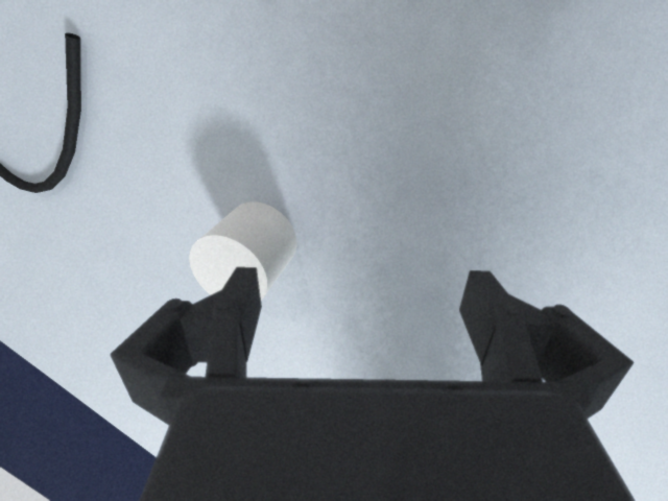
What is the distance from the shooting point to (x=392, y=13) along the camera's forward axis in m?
0.150

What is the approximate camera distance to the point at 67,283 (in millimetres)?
320

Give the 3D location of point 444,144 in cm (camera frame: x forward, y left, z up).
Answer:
(17.1, -5.0, 4.8)

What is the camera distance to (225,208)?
22.7 centimetres

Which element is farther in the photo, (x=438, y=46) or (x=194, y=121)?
(x=194, y=121)

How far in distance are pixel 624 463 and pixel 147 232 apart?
346 millimetres

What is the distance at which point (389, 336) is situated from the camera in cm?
24.2

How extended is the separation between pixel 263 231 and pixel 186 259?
9.2 cm

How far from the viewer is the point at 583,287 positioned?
0.610 feet

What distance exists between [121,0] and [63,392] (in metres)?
2.455

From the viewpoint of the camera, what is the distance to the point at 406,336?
237 millimetres

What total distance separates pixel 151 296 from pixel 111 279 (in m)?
0.037

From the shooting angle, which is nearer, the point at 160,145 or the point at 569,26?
the point at 569,26

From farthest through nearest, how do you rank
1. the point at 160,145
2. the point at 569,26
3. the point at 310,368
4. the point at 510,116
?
the point at 310,368 > the point at 160,145 > the point at 510,116 > the point at 569,26

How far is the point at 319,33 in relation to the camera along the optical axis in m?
0.162

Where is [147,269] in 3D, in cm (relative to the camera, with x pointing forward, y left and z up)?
(27.9, 13.8, -1.4)

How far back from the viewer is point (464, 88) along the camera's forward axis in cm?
15.6
